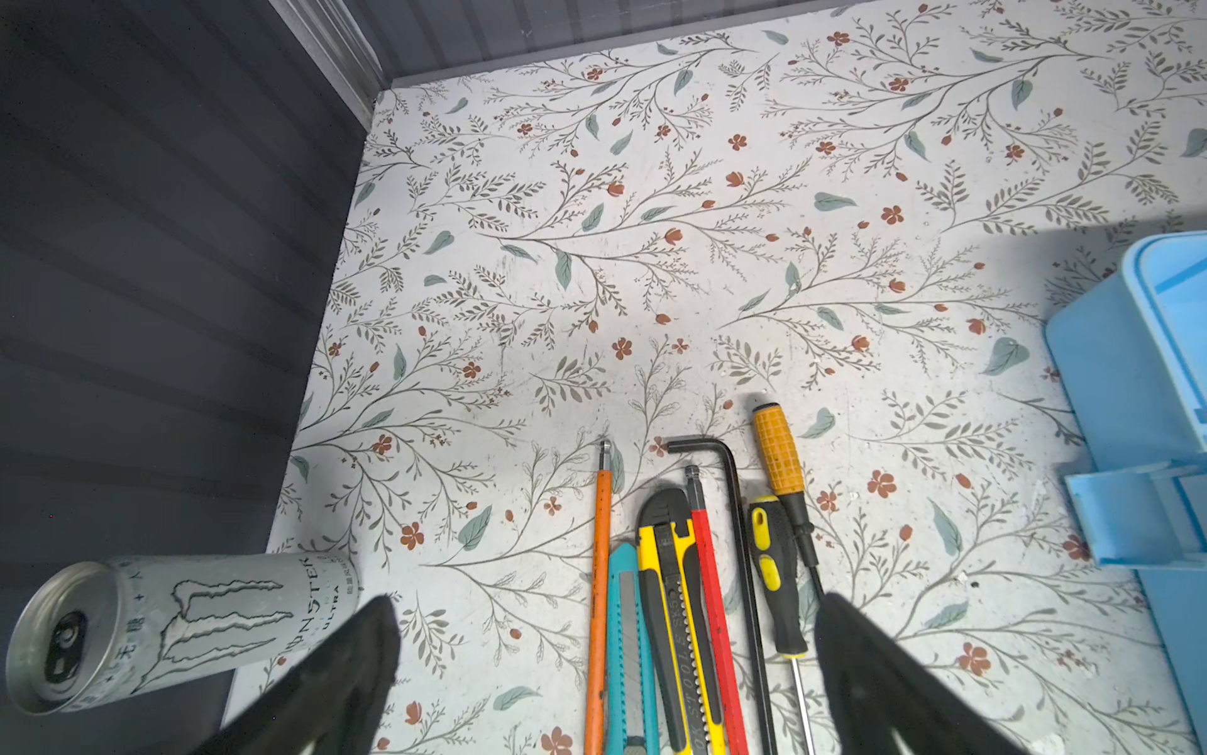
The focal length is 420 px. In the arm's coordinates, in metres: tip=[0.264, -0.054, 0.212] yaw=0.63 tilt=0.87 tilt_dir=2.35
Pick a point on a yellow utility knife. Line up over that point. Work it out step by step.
Yellow utility knife: pixel (674, 621)
Spot straight below the gripper: (653, 586)
Gap right in the picture ~ 0.011 m
Gap up in the picture ~ -0.018 m
Picture right, in the arm's axes = (cos(yaw), sin(yaw)) = (cos(0.63), sin(0.63)) = (0.808, 0.589)
Picture up, in the arm's axes = (-sin(yaw), cos(yaw)) = (-0.589, 0.808)
Move = gap right * picture right + gap up * picture up = 0.011 * (0.808, 0.589) + (-0.018) * (-0.589, 0.808) = (0.019, -0.008) m
Target = tip + move = (0.264, -0.054) + (0.019, -0.008) = (0.283, -0.062) m
Length of the move = sqrt(0.019**2 + (-0.008)**2) = 0.021 m
Lined up before moving (within 0.02 m)? 0.021 >= 0.02, so no
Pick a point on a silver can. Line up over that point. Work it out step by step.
Silver can: pixel (177, 627)
Spot straight below the gripper: (653, 586)
Gap right in the picture ~ -0.213 m
Gap up in the picture ~ -0.010 m
Picture right, in the arm's axes = (cos(yaw), sin(yaw)) = (cos(0.63), sin(0.63)) = (0.808, 0.589)
Picture up, in the arm's axes = (-sin(yaw), cos(yaw)) = (-0.589, 0.808)
Move = gap right * picture right + gap up * picture up = -0.213 * (0.808, 0.589) + (-0.010) * (-0.589, 0.808) = (-0.166, -0.134) m
Target = tip + move = (0.264, -0.054) + (-0.166, -0.134) = (0.098, -0.188) m
Length of the move = sqrt((-0.166)**2 + (-0.134)**2) = 0.213 m
Lined up before moving (within 0.02 m)? 0.213 >= 0.02, so no
